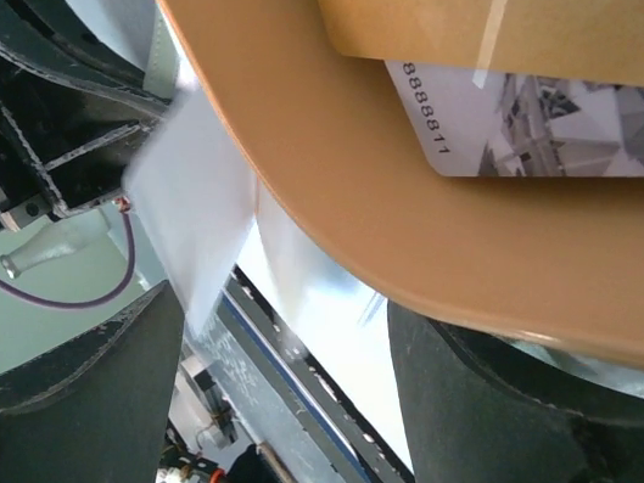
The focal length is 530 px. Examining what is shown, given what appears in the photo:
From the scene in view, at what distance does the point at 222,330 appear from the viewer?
46.7cm

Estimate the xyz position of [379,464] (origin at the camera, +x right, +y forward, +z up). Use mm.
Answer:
(32, 298, -124)

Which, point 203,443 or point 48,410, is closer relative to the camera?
point 48,410

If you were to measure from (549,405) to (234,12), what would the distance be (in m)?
0.077

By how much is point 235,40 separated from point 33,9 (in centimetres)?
17.3

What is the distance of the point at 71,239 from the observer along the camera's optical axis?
2.700ft

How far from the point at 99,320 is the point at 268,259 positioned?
1.454 m

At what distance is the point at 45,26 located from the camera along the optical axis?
210mm

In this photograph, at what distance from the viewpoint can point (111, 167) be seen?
0.722 feet

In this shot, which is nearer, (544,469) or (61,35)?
(544,469)

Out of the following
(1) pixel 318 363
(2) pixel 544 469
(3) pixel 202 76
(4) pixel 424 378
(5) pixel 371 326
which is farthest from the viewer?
(1) pixel 318 363

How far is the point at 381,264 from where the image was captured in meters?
0.078

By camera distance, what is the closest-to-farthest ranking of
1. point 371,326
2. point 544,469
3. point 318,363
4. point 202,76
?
1. point 544,469
2. point 202,76
3. point 371,326
4. point 318,363

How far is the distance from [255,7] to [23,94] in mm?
167

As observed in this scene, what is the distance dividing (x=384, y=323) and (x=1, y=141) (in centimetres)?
18.1

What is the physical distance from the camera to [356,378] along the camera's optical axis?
256 millimetres

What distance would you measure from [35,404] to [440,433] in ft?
0.233

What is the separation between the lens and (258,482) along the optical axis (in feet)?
3.263

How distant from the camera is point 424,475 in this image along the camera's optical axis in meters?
0.113

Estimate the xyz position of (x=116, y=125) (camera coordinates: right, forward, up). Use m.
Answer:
(-0.084, 0.209, 0.047)

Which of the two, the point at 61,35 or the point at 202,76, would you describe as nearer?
the point at 202,76

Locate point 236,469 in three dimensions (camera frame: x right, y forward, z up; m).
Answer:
(-0.176, 1.078, -0.467)

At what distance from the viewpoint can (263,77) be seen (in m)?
0.088
